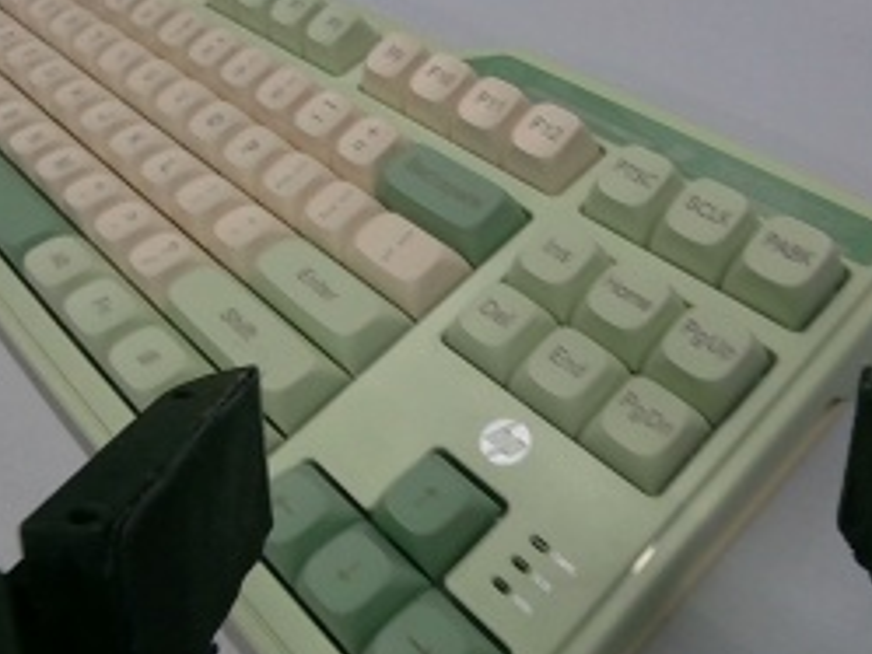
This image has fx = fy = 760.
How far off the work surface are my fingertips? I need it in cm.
Around 5.9 centimeters
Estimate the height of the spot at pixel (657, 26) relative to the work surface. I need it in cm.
Around 0.0 centimeters
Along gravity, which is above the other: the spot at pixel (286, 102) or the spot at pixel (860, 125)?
The spot at pixel (286, 102)
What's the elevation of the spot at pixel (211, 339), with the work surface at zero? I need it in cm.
Around 3.0 centimeters
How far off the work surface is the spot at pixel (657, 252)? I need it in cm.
Around 3.0 centimeters
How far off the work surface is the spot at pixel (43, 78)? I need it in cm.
Around 3.0 centimeters
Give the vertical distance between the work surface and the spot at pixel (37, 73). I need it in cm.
Around 2.9 centimeters
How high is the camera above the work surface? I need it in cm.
Around 15.4 centimeters
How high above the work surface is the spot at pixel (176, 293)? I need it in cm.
Around 3.1 centimeters
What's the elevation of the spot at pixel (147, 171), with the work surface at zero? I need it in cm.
Around 3.0 centimeters
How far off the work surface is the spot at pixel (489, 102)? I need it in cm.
Around 3.9 centimeters
